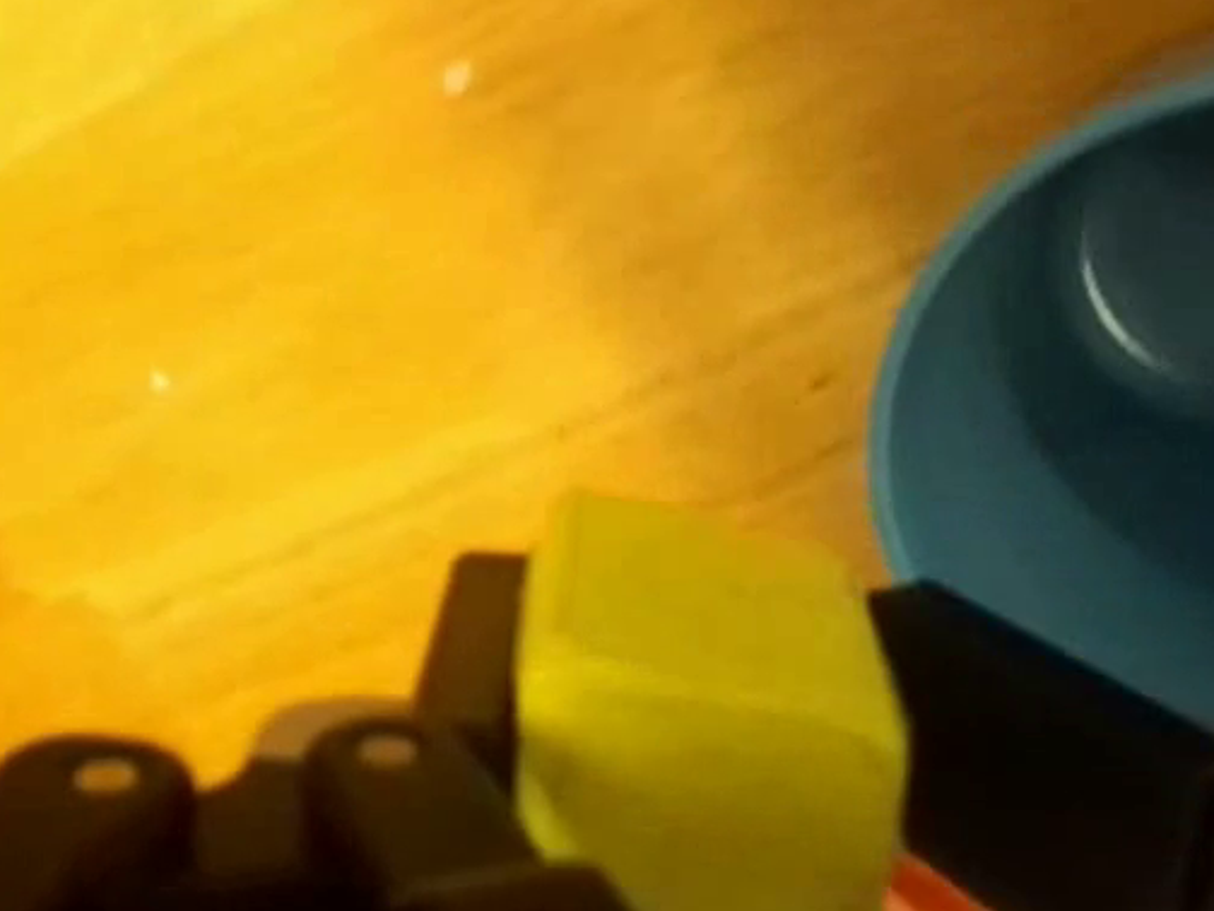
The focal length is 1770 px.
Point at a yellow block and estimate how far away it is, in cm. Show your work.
Position in the image: (706, 692)
Opposite edges: (522, 736), (896, 804)
Apparent size = √((896 − 522)² + (804 − 736)²) = 380 px
True size ≈ 2.8 cm
Depth = focal length × true size / apparent size = 1770 × 2.8 / 380 = 13.0 cm
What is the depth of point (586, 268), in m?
0.290
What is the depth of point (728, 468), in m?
0.295
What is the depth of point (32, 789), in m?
0.116
